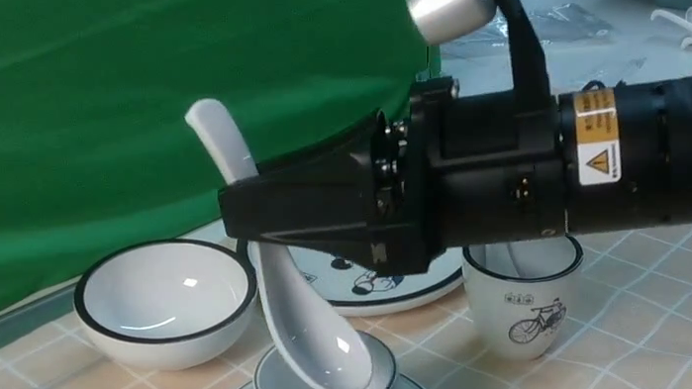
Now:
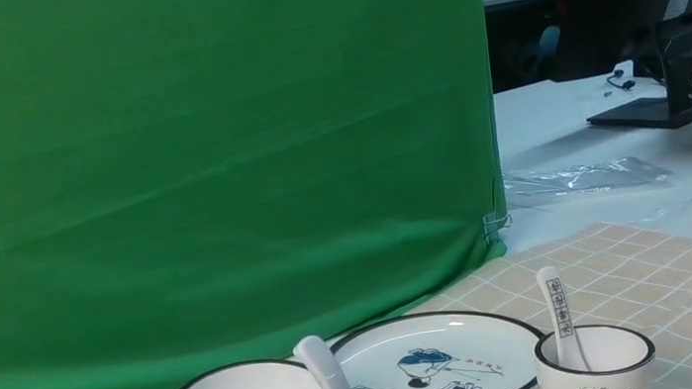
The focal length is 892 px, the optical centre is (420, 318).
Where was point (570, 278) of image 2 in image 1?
hidden
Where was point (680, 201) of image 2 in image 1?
[620, 63]
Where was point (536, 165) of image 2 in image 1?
hidden
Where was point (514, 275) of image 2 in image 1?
hidden
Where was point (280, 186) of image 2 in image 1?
[196, 39]
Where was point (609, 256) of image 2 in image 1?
hidden
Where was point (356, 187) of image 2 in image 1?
[281, 41]
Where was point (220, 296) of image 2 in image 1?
[130, 160]
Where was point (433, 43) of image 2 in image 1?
out of view
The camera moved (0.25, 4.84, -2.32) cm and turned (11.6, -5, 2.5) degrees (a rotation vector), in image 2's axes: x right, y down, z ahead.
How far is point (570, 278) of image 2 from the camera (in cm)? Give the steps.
Same point in image 1: hidden, so can't triangulate
Depth: about 91.2 cm
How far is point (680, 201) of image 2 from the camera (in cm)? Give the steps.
Same point in image 1: (620, 63)
Lens distortion: small
Corrected for the turn = (620, 63) rotated by (-11.6, 5, -2.5) degrees = (687, 237)
Disparity in y = 237 - 201 = 36 px
Pixels from centre = 237 - 318 = -81 px
Depth = (focal length * move down - pixels from centre * move ahead) / disparity = (892 * 4.84 - (-81) * (-2.32)) / 36 = (4317.28 - 187.92) / 36 = 4129.36 / 36 = 114.7 cm
